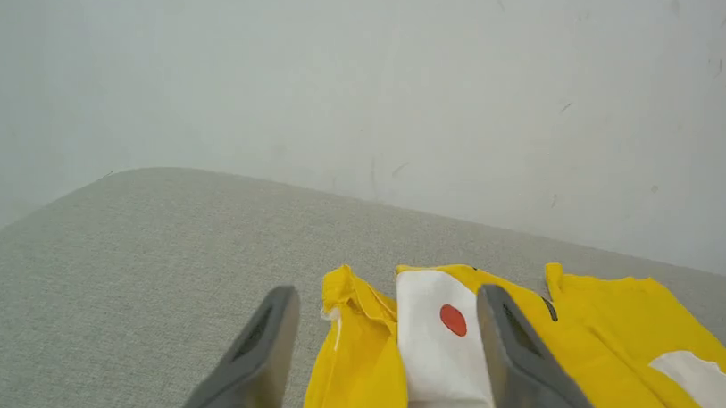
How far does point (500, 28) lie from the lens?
535 millimetres

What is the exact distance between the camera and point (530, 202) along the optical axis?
0.614 metres

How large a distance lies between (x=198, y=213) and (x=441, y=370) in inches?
11.65

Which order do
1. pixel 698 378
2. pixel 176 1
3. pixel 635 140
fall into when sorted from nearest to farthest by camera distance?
pixel 698 378, pixel 635 140, pixel 176 1

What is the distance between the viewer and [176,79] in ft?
2.158

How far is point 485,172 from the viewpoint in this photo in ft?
2.007

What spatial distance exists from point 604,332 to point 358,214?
254 millimetres

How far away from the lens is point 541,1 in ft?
1.683

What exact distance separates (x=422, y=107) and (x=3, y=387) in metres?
0.501

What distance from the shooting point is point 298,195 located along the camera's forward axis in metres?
0.489

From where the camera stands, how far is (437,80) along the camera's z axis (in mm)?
577

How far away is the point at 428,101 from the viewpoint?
59.1 centimetres

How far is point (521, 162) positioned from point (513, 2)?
7.82 inches

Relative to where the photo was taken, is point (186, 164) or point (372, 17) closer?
point (372, 17)

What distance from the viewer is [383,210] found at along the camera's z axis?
47.0 centimetres

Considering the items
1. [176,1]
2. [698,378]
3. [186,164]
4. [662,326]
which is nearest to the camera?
[698,378]

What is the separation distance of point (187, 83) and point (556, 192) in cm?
54.1

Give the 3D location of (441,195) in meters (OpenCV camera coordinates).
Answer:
(0.114, -0.012, 0.641)

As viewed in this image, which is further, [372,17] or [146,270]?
[372,17]

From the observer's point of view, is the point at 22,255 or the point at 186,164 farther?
the point at 186,164

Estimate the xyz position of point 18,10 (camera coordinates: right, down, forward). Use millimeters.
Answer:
(-485, -273, 665)

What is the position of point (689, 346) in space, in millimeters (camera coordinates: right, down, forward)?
(224, 98, 276)

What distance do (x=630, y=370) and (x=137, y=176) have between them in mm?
507
